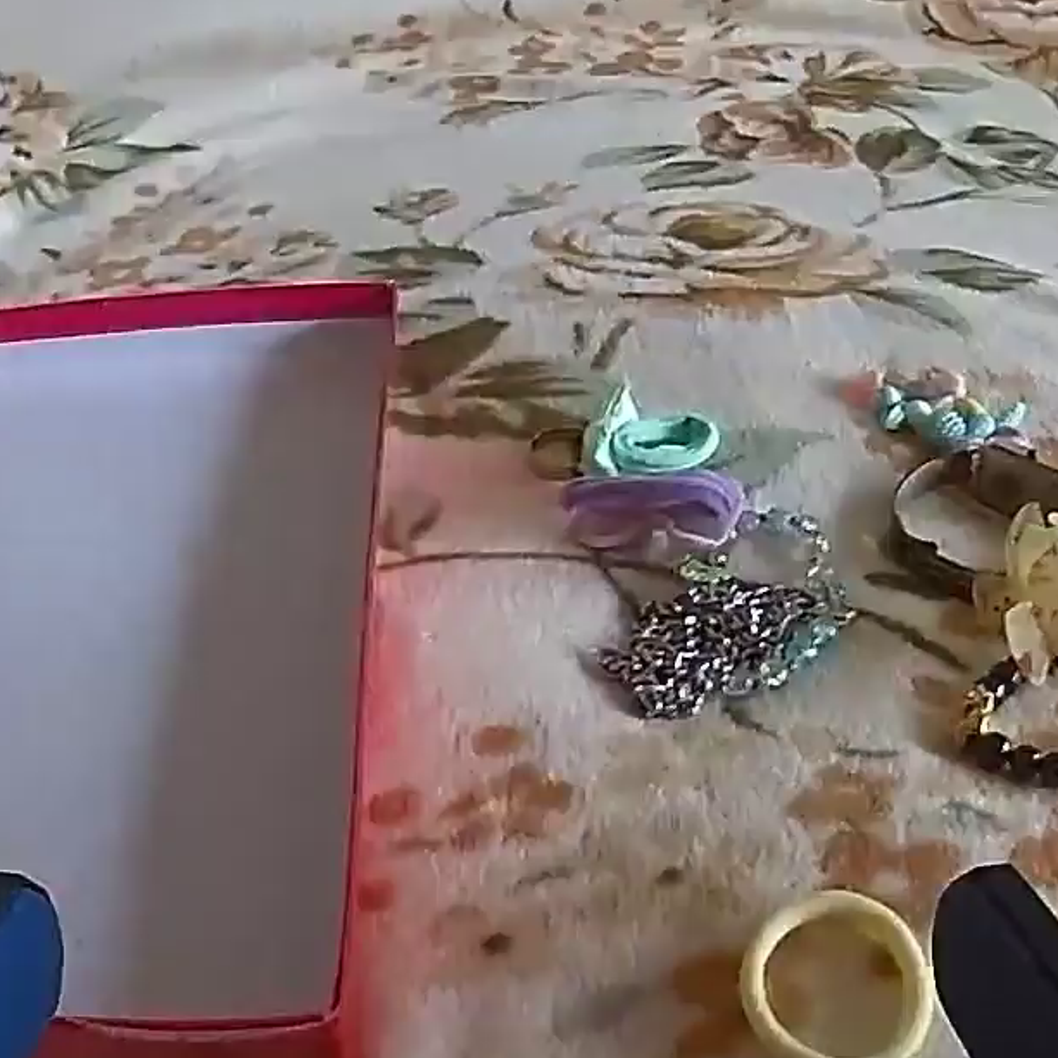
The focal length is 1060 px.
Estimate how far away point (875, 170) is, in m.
0.503
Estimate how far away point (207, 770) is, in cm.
24.2
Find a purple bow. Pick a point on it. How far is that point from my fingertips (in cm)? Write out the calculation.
Where the fingertips would meet: at (496, 851), depth ≈ 13.1 cm
Purple bow: at (696, 510), depth ≈ 28.3 cm
Ahead = object depth − fingertip depth = 28.3 − 13.1 = 15.2 cm
Right of the fingertips ≈ 5.4 cm
Down from the fingertips ≈ -5.2 cm
Distance = √(ahead² + right² + down²) = √(15.2² + 5.4² + (-5.2)²) = 16.9 cm
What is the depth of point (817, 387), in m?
0.352
